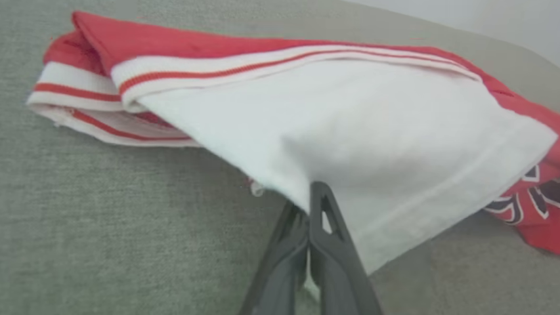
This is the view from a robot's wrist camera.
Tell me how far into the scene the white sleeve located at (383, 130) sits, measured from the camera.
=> 11.8 centimeters
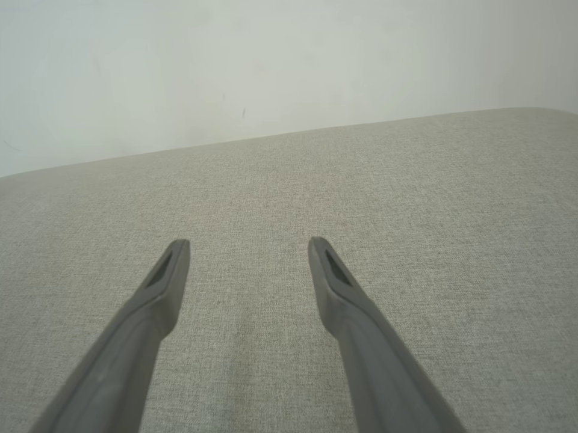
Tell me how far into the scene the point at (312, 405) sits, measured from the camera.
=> 14.6 centimeters
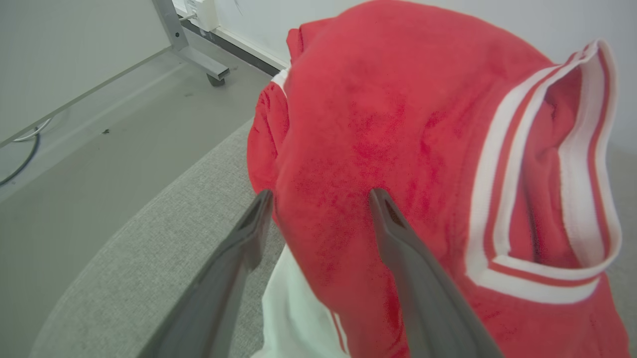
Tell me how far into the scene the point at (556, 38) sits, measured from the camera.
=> 32.0 centimeters
